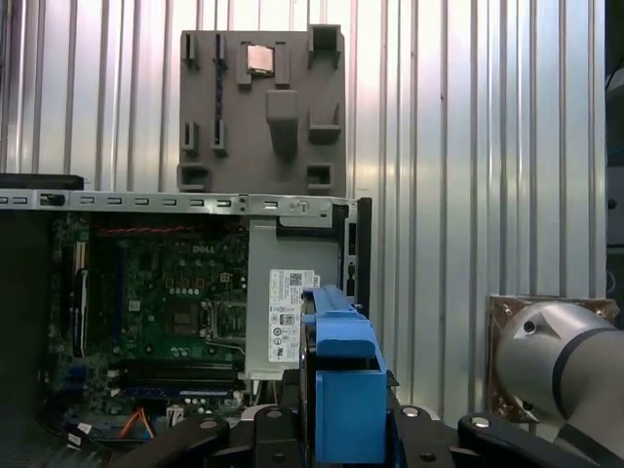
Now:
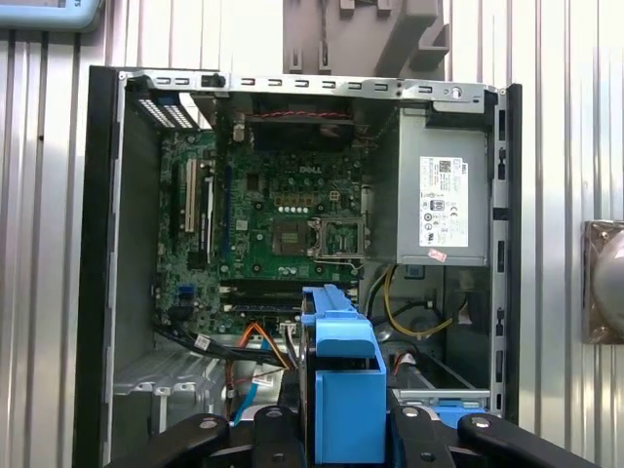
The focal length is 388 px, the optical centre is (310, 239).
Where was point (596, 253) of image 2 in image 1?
[498, 329]
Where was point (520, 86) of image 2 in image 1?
[369, 200]
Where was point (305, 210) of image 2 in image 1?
[196, 291]
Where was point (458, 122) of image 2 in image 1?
[308, 235]
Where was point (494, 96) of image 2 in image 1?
[344, 208]
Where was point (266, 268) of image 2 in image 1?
[159, 349]
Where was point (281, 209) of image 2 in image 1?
[172, 290]
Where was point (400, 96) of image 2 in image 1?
[244, 211]
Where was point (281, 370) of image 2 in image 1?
hidden
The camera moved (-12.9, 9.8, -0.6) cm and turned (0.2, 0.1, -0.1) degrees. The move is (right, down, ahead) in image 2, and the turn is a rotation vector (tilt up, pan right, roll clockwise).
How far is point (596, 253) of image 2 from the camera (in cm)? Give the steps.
Same point in image 1: (498, 329)
Lens distortion: small
Without the rotation = (498, 329) rotated by (-0.2, -0.1, 0.1) degrees = (497, 331)
Shift in x = 497 - 596 = -99 px
Pixels from centre = 497 - 310 = 187 px
Depth = (focal length · move right - pixels from centre · move ahead) / shift = (388 · (-12.9) - 187 · (-0.6)) / (-99) = (-5005.2 - (-112.2)) / (-99) = -4893 / (-99) = 49.4 cm
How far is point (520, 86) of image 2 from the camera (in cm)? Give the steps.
Same point in image 1: (369, 200)
Lens distortion: small
Without the rotation = (369, 200) rotated by (-0.2, -0.1, 0.1) degrees = (368, 201)
Shift in x = 368 - 520 = -152 px
Pixels from centre = 368 - 310 = 58 px
Depth = (focal length · move right - pixels from centre · move ahead) / shift = (388 · (-12.9) - 58 · (-0.6)) / (-152) = (-5005.2 - (-34.8)) / (-152) = -4970.4 / (-152) = 32.7 cm
